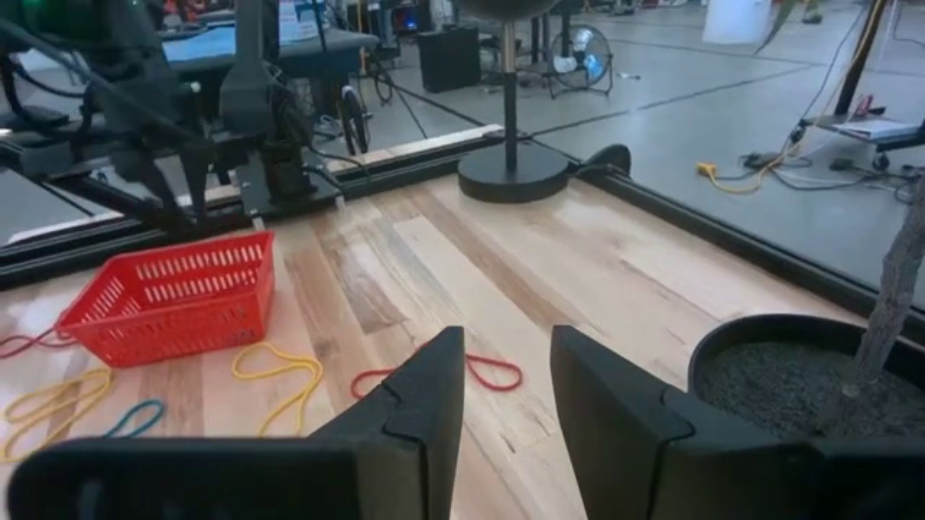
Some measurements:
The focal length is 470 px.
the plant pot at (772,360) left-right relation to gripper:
Right.
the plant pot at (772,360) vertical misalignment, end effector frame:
Down 71 mm.
